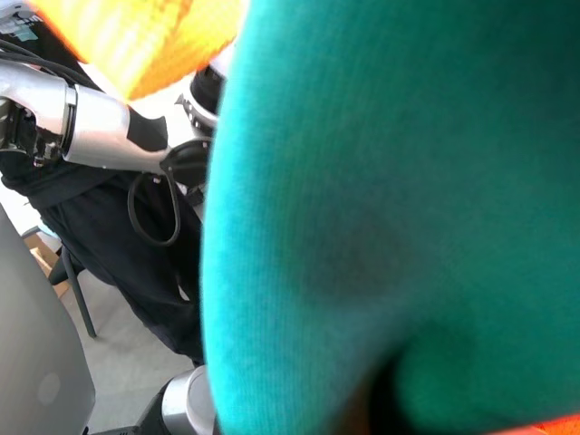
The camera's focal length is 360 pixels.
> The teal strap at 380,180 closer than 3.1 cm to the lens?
No
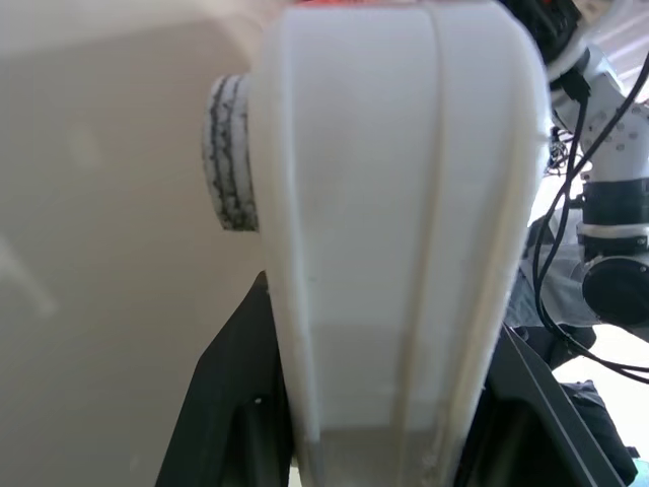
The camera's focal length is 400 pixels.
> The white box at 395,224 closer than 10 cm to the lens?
Yes
